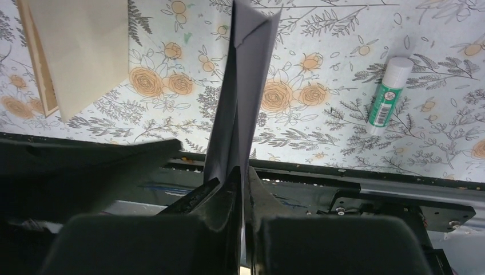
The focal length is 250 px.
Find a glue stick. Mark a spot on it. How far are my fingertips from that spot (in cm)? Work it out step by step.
Where the fingertips would meet: at (243, 170), depth ≈ 14.9 cm
Glue stick: at (400, 64), depth ≈ 21.7 cm
Ahead = object depth - fingertip depth = 21.7 - 14.9 = 6.8 cm
Right of the fingertips ≈ 13.8 cm
Down from the fingertips ≈ -8.5 cm
Total distance = sqrt(ahead^2 + right^2 + down^2) = sqrt(6.8^2 + 13.8^2 + (-8.5)^2) = 17.6 cm
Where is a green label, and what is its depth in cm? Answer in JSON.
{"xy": [388, 94], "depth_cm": 23.4}
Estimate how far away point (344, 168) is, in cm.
34.3
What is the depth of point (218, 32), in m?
0.232
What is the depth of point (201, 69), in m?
0.262
